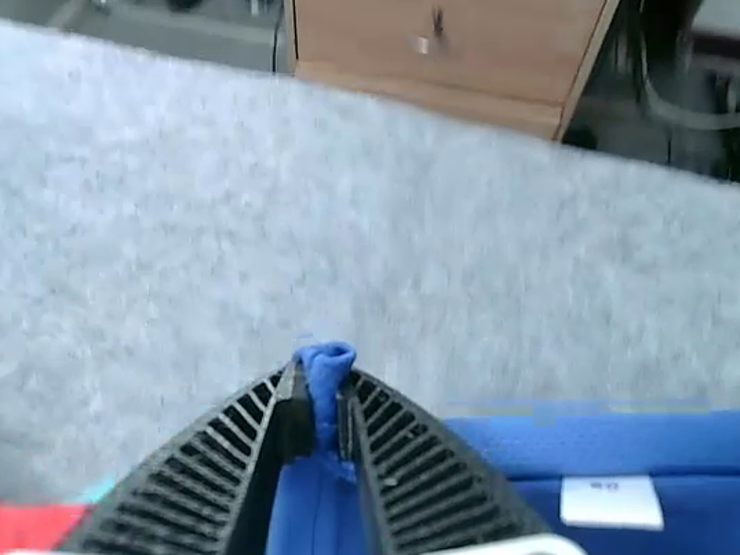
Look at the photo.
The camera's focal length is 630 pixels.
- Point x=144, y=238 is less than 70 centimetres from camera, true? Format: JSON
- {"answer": true}
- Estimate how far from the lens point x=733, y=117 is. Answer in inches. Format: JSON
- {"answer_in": 53.6}
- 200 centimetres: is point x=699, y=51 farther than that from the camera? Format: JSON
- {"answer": false}
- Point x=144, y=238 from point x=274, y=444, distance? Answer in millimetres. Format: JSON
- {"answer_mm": 207}
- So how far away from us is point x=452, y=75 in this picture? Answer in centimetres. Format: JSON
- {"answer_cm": 105.8}
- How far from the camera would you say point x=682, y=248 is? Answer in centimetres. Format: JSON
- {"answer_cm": 30.8}
